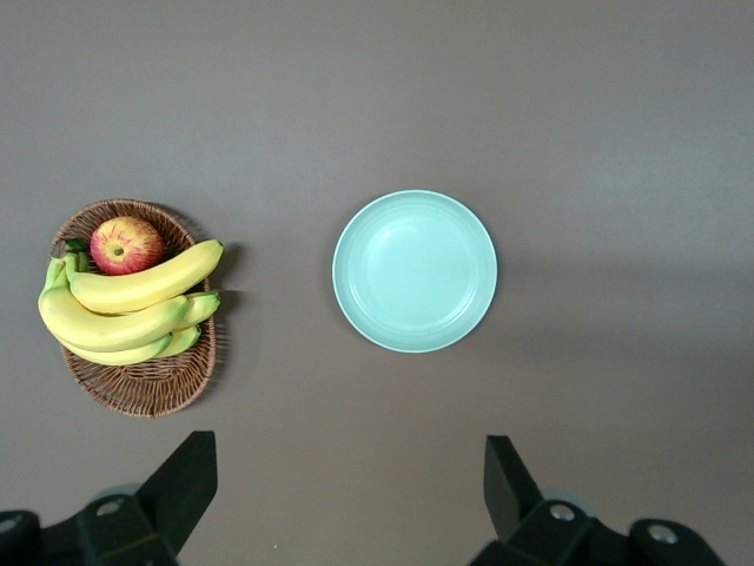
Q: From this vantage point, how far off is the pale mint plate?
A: 572 millimeters
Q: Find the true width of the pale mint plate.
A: 201 millimeters
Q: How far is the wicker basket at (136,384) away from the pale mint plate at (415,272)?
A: 400 millimeters
